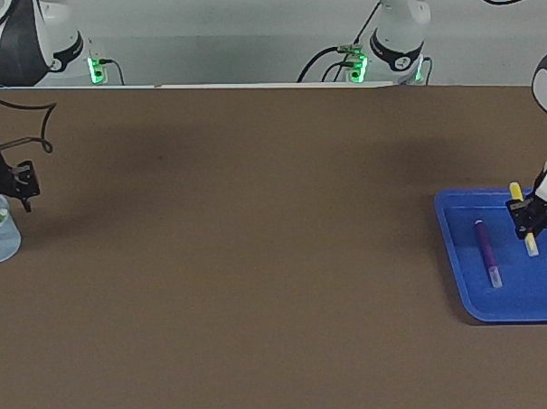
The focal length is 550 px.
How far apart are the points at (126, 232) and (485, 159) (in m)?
0.74
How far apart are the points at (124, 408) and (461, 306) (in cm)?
57.2
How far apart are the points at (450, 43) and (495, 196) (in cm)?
109.3
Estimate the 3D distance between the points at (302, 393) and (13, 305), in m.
0.50
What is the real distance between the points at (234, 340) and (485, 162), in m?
0.64
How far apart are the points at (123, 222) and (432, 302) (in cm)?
57.0
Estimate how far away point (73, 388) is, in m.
0.86
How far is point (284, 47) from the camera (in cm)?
195.1
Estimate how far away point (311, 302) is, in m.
0.95
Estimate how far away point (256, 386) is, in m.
0.87
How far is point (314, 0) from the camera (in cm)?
180.3
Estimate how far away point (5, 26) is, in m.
0.69
